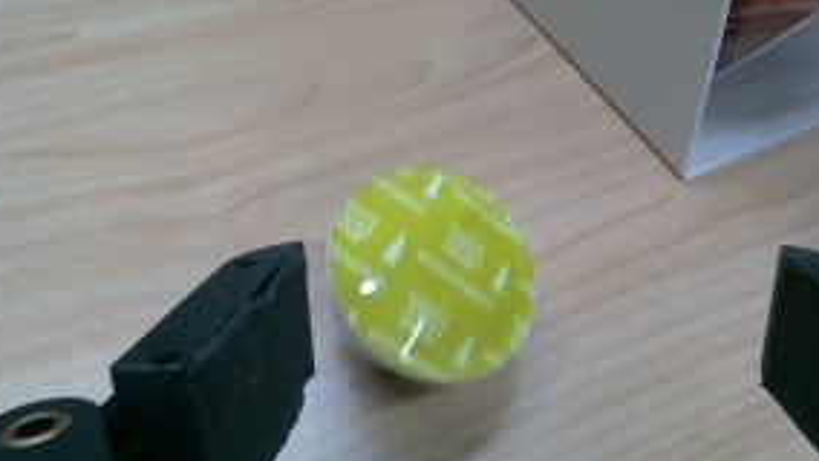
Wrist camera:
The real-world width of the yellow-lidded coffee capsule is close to 50 mm.
